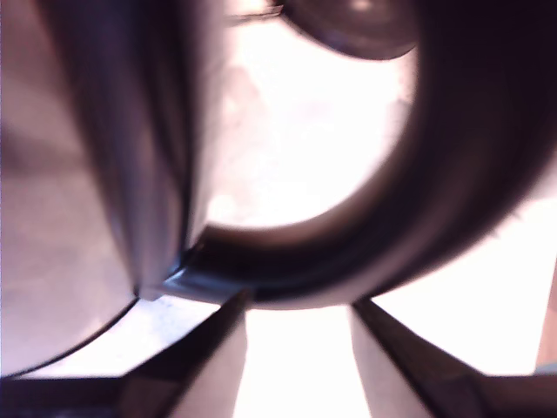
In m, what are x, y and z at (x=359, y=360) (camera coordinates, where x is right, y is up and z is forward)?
(0.021, -0.042, 0.115)

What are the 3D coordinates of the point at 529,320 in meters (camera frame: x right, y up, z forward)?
(0.154, -0.066, 0.253)

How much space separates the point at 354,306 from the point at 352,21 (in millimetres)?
259

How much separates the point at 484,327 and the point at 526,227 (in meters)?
0.096

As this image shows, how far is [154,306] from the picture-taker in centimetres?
18.7

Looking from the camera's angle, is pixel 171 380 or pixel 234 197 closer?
pixel 171 380

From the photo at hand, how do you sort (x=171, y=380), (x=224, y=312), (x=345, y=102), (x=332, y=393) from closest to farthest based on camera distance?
(x=171, y=380) → (x=224, y=312) → (x=332, y=393) → (x=345, y=102)

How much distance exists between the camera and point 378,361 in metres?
0.097

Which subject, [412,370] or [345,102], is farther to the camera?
[345,102]

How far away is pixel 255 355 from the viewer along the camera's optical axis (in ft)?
0.627

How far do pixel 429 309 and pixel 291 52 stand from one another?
20.3 centimetres

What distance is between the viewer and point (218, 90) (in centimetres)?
25.6

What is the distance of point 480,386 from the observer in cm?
5.5

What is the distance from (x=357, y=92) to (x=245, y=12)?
0.335 feet

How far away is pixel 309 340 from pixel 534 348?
0.488ft

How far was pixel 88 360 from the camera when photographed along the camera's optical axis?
0.556 ft

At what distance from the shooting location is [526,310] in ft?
0.839

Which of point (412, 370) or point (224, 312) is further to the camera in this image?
point (224, 312)

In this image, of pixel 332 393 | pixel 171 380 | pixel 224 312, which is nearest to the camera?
pixel 171 380

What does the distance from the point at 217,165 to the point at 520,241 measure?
0.716 feet

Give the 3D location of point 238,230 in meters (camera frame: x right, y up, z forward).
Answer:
(-0.028, -0.007, 0.218)

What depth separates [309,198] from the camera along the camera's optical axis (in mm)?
241

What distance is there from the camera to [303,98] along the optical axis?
0.276m
